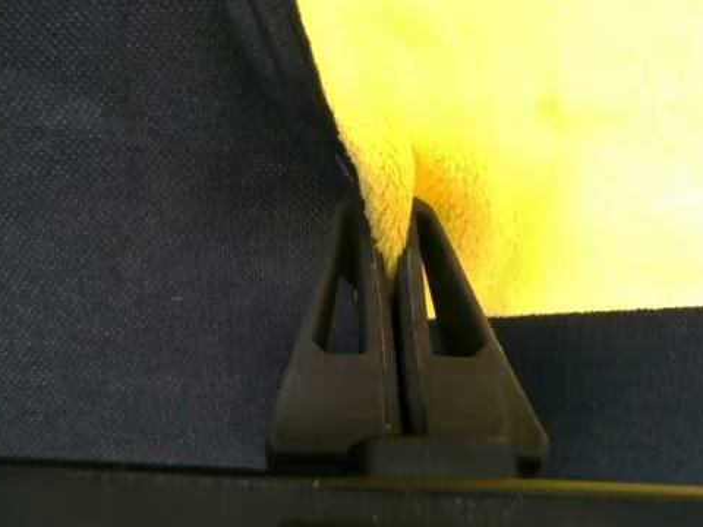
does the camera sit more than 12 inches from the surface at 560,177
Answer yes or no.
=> no
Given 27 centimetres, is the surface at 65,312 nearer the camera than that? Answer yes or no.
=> yes
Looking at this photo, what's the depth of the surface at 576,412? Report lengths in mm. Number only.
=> 176
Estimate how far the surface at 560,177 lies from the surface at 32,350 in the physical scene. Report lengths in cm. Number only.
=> 17.0
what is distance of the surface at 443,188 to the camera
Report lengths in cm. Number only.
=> 13.7
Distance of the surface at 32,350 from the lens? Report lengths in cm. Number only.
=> 13.8
